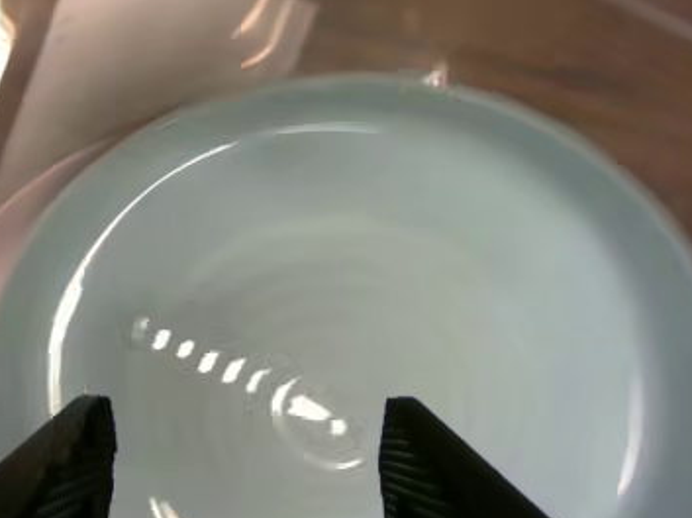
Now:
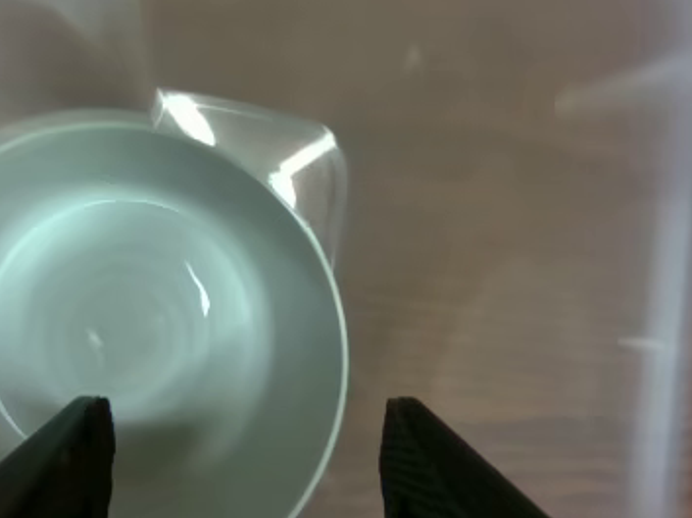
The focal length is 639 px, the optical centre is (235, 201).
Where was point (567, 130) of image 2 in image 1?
out of view
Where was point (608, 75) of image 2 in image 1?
out of view
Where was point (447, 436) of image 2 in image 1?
on the gripper
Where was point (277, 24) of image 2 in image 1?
out of view
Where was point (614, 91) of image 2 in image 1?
out of view
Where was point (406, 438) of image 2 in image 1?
on the gripper
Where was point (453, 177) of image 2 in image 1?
out of view
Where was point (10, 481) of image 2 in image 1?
on the gripper
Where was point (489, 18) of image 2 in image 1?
out of view
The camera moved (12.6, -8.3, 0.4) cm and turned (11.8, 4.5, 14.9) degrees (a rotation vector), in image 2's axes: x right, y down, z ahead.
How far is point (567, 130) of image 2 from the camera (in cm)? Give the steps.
In image 1: out of view, so can't triangulate
Depth by eye ≈ 24.5 cm
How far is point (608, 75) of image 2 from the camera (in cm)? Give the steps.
In image 1: out of view, so can't triangulate
Depth by eye ≈ 25.0 cm
